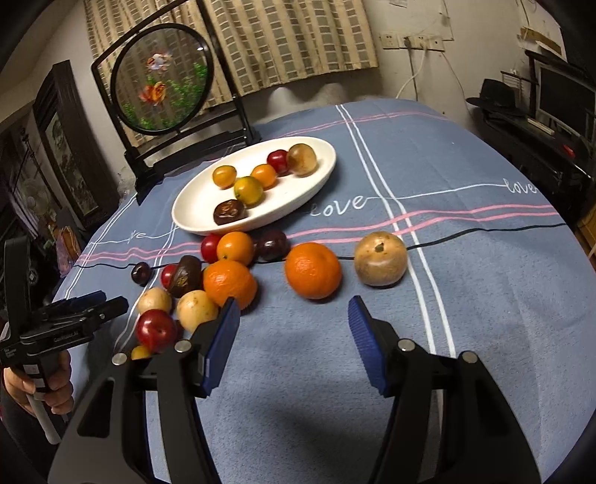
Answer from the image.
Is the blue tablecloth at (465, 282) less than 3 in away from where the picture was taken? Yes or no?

no

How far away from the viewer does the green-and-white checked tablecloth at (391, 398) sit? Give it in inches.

No green-and-white checked tablecloth in view, so I can't say.

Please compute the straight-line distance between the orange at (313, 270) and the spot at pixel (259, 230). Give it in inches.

About 4.7 in, straight-line.

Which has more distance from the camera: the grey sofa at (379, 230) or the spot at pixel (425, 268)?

No grey sofa in view, so I can't say.

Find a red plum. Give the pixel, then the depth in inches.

(156, 330), 6.3 in

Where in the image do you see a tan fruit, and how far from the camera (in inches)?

(379, 257), 6.1 in

